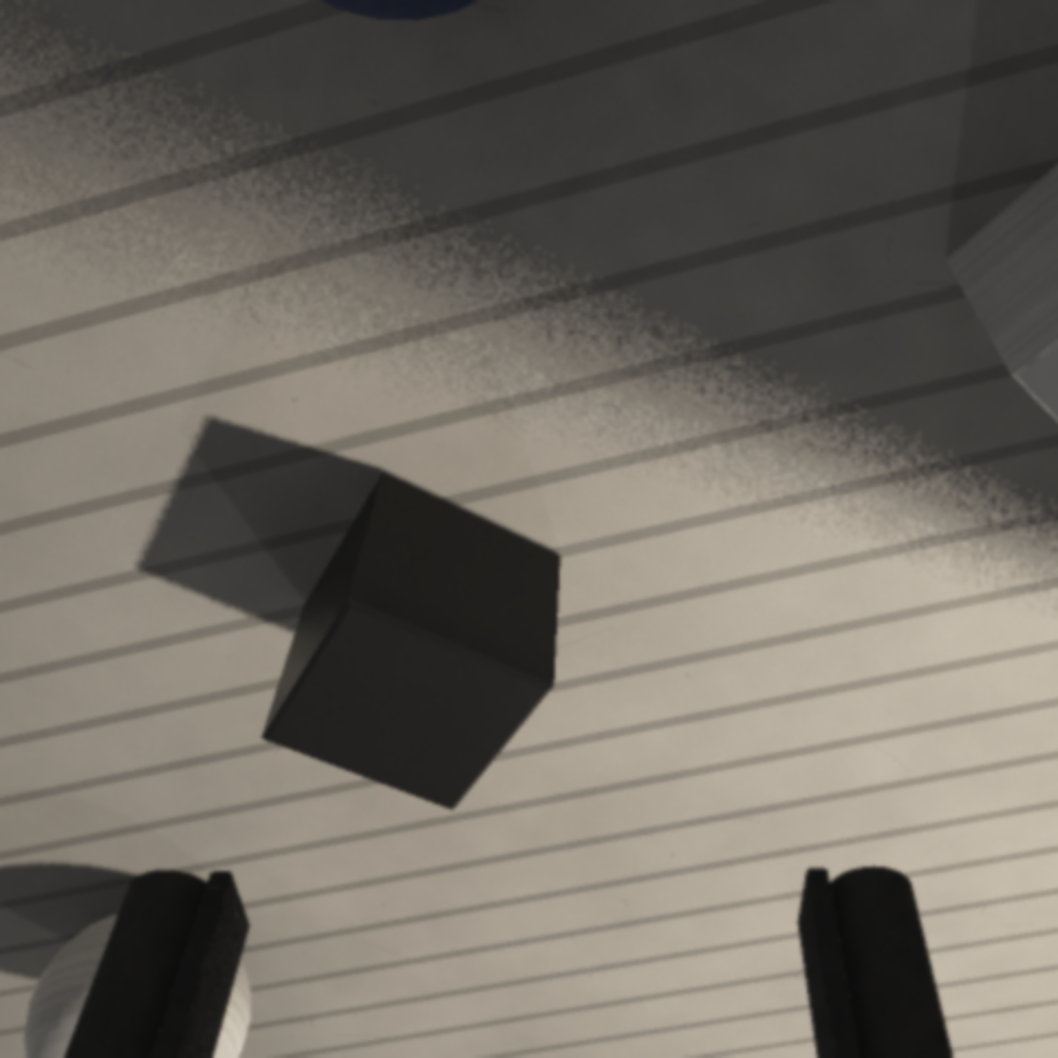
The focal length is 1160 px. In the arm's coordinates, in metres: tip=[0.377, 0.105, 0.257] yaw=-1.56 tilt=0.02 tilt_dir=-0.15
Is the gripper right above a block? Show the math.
Block: pixel (419, 646)
Going straight down, the gripper lands at: (563, 281)
Error right in the picture ≈ -0.032 m
Error up in the picture ≈ -0.063 m
Picture right, in the arm's axes = (cos(yaw), sin(yaw)) = (cos(-1.56), sin(-1.56)) = (0.011, -1.000)
Picture up, in the arm's axes = (-sin(yaw), cos(yaw)) = (1.000, 0.011)
Move = error right · picture right + error up · picture up = -0.032 · (0.011, -1.000) + (-0.063) · (1.000, 0.011) = (-0.063, 0.031) m
Goal = tip + move = (0.377, 0.105) + (-0.063, 0.031) = (0.314, 0.136) m
Distance to move = √((-0.063)² + 0.031²) = 0.070 m
Lined up (within 0.02 m)? 0.070 ≥ 0.02, so no
